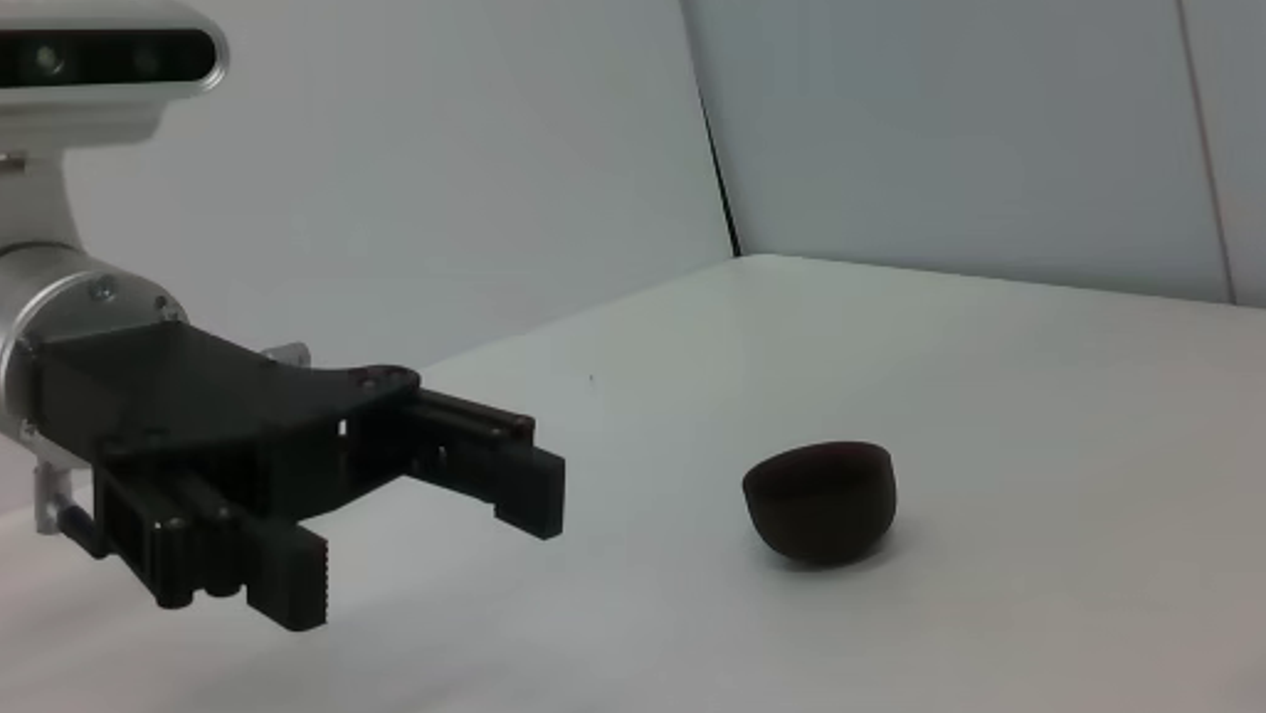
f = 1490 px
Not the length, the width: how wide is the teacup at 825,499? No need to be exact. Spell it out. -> Forty-nine millimetres.
